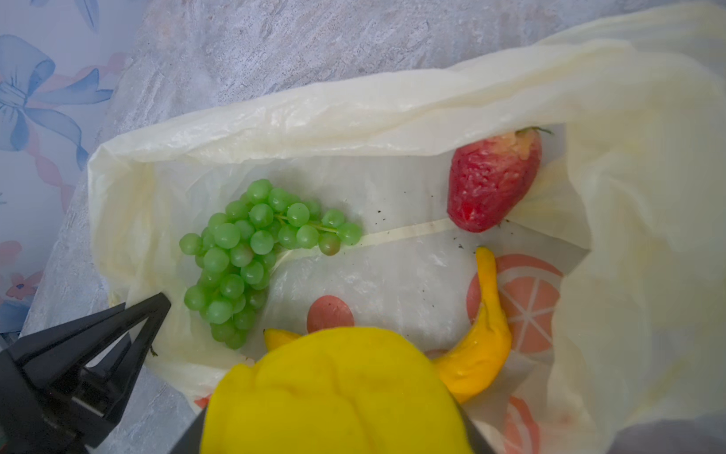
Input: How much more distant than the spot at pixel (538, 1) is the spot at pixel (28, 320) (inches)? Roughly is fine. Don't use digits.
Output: Six inches
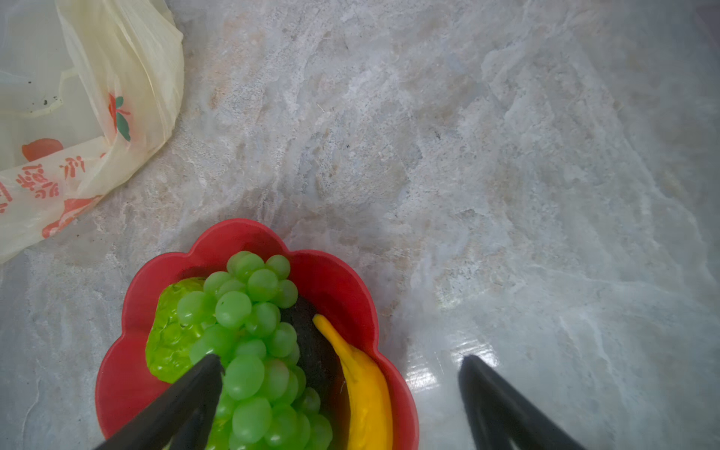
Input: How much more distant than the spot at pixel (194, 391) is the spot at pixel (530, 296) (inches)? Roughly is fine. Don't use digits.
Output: Five inches
